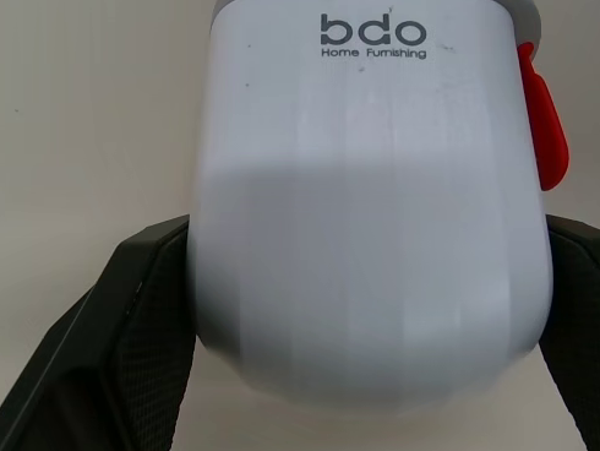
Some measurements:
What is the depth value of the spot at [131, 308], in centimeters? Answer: That's 7 cm.
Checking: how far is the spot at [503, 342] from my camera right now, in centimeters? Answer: Approximately 7 cm.
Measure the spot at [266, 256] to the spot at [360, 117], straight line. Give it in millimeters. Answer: roughly 29 mm
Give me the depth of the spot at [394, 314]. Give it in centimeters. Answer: 7 cm.
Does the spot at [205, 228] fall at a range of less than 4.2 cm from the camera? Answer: no
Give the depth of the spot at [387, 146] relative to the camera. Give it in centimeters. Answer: Close to 8 cm.
